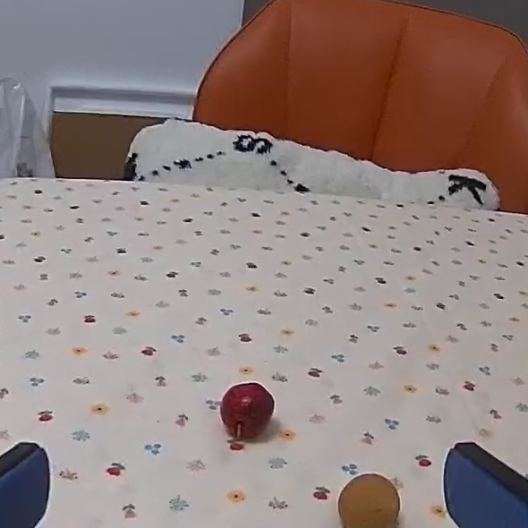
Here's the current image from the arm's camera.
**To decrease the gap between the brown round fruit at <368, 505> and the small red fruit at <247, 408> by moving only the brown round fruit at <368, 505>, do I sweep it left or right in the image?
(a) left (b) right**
a

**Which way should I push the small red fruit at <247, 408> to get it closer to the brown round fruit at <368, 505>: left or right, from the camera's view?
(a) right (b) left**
a

